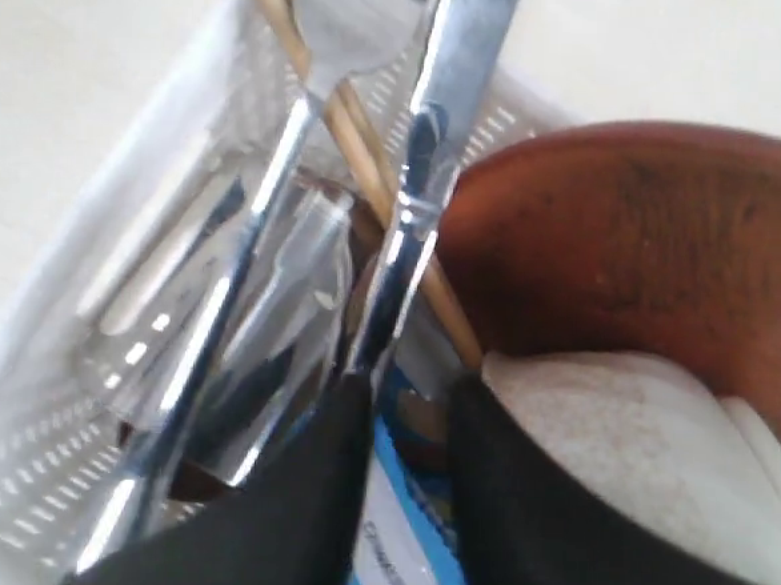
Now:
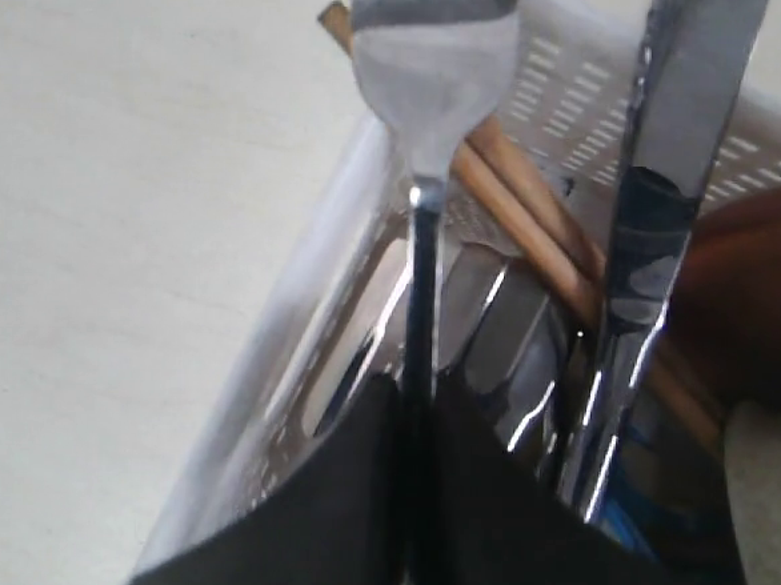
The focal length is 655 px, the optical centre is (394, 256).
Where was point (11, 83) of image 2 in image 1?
out of view
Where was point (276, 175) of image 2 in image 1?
[125, 121]
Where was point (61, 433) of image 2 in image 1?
out of view
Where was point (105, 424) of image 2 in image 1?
out of view
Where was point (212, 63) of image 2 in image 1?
[75, 10]
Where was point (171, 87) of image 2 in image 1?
[30, 25]
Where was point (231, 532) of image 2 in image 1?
on the gripper
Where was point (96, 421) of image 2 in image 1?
out of view
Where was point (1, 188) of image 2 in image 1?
out of view
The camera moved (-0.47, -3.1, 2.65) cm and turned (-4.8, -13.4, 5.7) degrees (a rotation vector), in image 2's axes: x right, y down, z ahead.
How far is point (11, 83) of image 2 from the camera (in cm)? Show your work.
Same point in image 1: out of view, so can't triangulate
Depth by eye ≈ 19.9 cm
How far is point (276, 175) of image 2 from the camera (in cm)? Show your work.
Same point in image 1: (125, 121)
Lens distortion: small
Corrected for the turn = (125, 121) rotated by (4.8, 13.4, -5.7) degrees = (274, 93)
Parallax in y = 93 - 175 = -82 px
Pixels from centre = 93 - 256 = -163 px
Depth = (focal length × move down - pixels from centre × move ahead) / parallax = (655 × (-3.1) - (-163) × 2.65) / (-82) = (-2030.5 - (-431.95)) / (-82) = -1598.55 / (-82) = 19.5 cm
